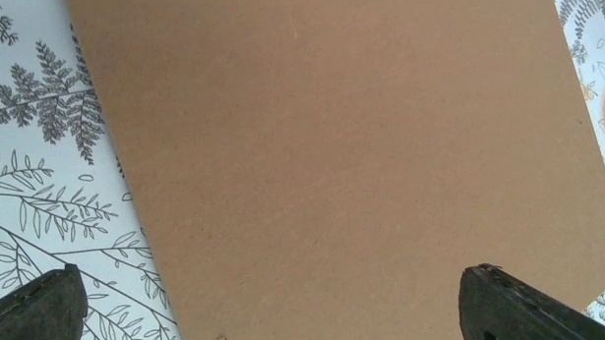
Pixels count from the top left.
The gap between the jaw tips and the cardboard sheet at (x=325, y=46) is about 0.137 m.
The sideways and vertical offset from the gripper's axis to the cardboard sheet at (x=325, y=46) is 0.027 m to the right and 0.024 m up.
